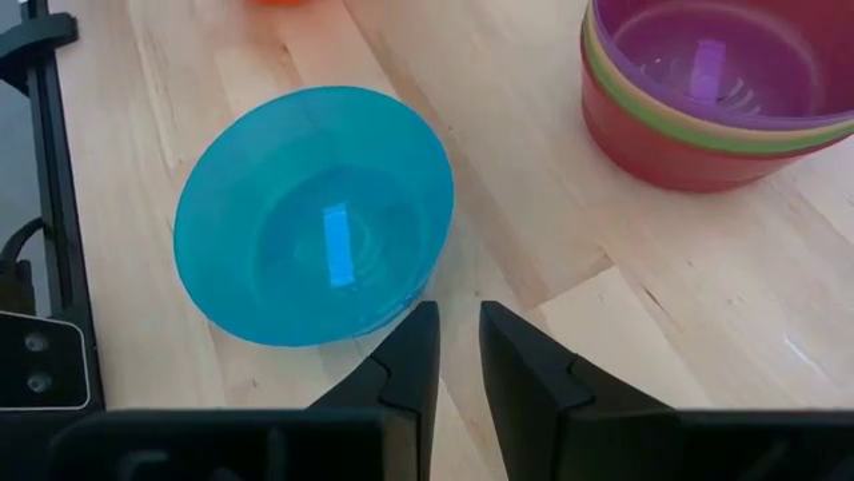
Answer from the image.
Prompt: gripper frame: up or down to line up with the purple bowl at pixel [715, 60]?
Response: up

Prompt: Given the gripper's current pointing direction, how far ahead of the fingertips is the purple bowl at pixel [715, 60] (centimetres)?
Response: 14.5 centimetres

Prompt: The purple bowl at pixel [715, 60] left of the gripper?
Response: no

